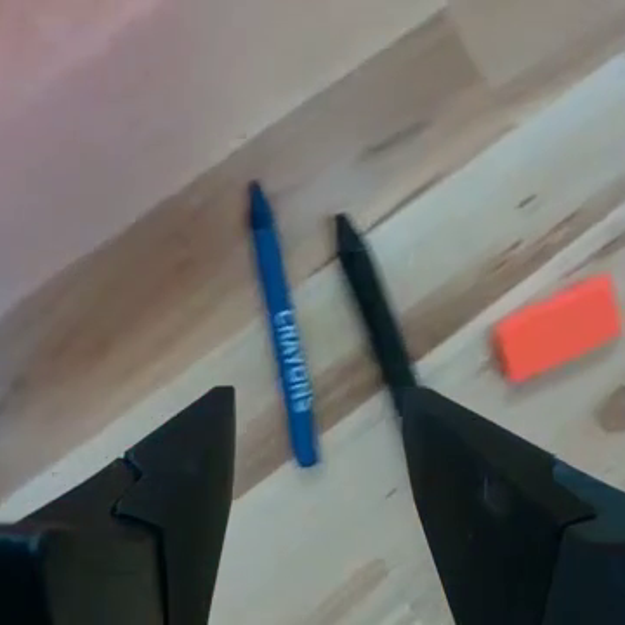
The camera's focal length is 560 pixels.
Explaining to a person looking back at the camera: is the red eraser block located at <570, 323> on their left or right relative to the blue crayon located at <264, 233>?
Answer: Left.
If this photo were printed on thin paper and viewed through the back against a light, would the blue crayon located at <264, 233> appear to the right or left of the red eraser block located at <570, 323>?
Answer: Right.
